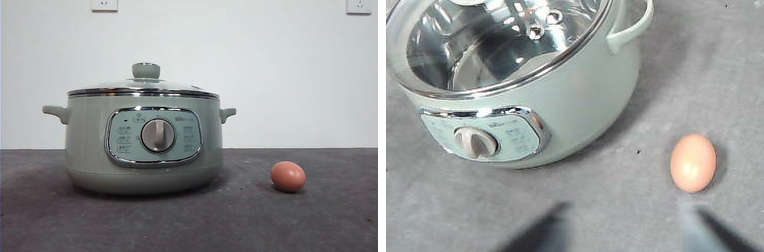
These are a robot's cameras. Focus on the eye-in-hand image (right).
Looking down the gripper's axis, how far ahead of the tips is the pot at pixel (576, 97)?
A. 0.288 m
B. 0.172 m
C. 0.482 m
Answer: A
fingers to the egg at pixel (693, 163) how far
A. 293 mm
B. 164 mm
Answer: A
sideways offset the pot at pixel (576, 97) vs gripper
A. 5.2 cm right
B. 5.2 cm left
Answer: B
